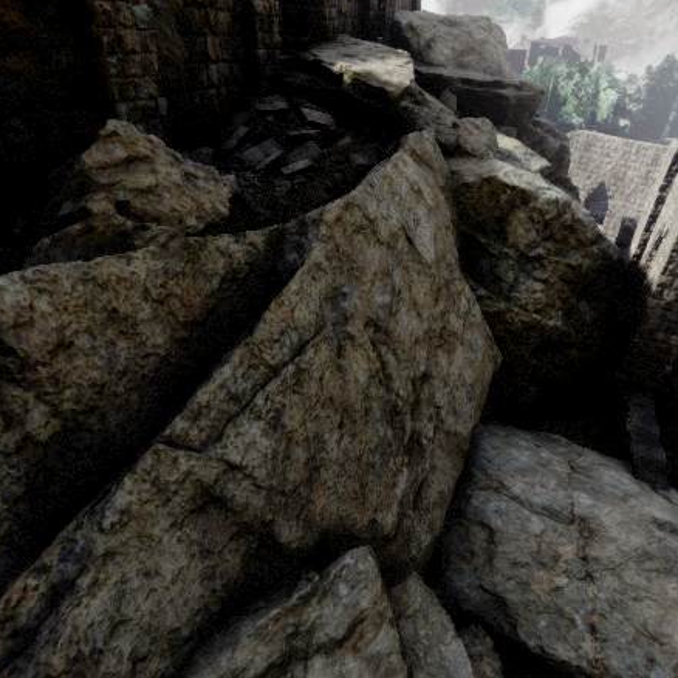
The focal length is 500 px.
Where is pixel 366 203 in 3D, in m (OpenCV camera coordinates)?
(0.52, -2.38, 9.11)

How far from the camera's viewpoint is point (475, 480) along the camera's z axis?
1073 centimetres

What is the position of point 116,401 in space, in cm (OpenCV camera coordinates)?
(-260, 78, 608)

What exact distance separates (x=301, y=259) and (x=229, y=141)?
4.96 metres

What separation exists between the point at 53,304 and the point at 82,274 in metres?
0.52

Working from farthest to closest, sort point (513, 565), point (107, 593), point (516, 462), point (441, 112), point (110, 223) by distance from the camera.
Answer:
point (441, 112)
point (516, 462)
point (513, 565)
point (110, 223)
point (107, 593)

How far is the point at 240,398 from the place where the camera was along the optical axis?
6.59 metres

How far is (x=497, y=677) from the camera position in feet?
24.8

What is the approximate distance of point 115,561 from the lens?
4992 mm

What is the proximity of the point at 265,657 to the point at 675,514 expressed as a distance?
371 inches

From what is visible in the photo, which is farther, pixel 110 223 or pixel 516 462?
pixel 516 462

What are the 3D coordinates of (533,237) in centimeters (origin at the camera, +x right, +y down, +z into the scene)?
(536, -273, 1346)

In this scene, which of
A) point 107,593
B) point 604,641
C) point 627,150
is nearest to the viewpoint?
point 107,593

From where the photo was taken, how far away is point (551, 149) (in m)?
22.6

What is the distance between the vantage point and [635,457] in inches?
471

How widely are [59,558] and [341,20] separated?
758 inches

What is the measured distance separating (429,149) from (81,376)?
10.2m

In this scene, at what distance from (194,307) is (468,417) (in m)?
6.57

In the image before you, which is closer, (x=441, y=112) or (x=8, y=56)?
(x=8, y=56)

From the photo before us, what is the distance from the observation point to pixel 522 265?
13.5 m

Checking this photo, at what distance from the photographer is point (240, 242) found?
7.94m

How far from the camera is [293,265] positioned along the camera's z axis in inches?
318
